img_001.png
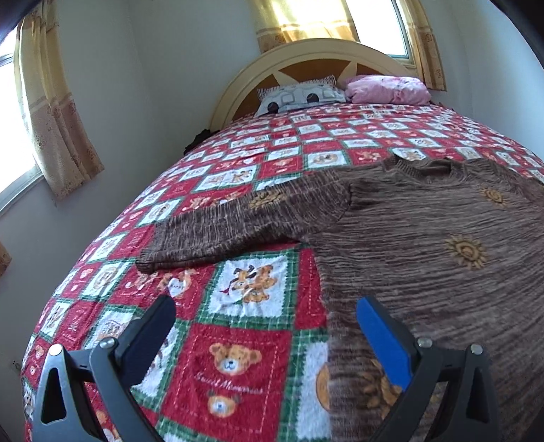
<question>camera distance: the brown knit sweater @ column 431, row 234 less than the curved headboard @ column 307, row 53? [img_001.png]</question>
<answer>yes</answer>
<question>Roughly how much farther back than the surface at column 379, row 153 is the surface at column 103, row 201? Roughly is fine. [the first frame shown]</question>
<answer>~68 centimeters</answer>
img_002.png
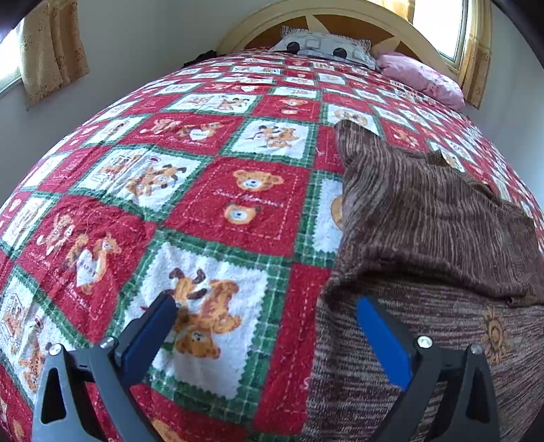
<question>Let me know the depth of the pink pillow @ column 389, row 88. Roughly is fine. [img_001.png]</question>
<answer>~103 centimeters</answer>
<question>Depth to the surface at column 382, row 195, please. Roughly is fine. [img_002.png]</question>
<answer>~14 centimeters</answer>
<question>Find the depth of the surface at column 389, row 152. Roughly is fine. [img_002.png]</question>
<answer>~19 centimeters</answer>
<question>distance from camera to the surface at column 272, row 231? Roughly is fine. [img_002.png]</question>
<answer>~14 centimeters</answer>
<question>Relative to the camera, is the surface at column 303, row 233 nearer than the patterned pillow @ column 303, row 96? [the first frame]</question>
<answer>yes</answer>
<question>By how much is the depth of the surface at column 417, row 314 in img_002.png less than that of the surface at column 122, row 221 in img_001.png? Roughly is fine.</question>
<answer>35 centimeters</answer>
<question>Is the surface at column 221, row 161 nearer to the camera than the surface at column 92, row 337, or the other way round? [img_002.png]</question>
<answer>the surface at column 92, row 337</answer>
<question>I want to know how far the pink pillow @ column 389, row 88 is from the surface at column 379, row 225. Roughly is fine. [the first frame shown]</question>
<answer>~131 centimeters</answer>
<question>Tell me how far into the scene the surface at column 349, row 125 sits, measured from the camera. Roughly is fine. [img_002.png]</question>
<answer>~21 centimeters</answer>
